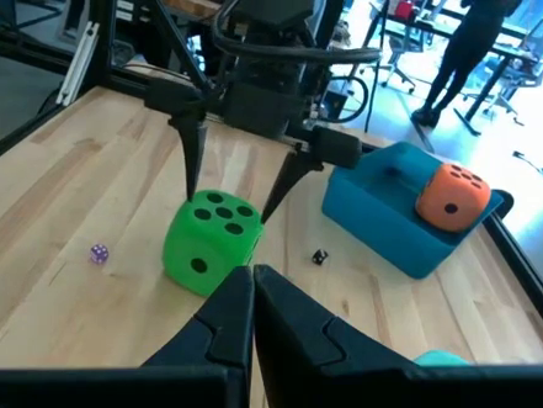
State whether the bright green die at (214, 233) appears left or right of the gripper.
left
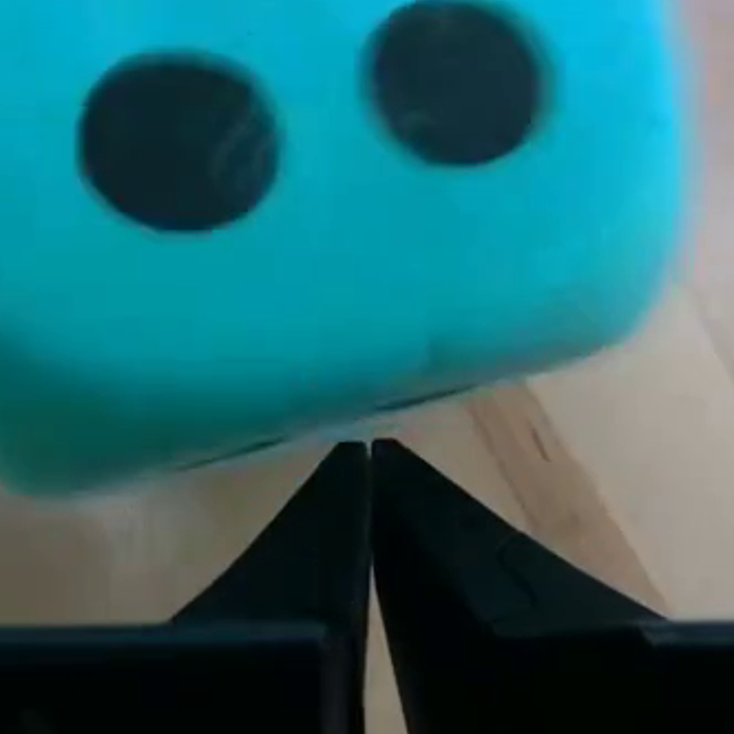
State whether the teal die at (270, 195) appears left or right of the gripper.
left
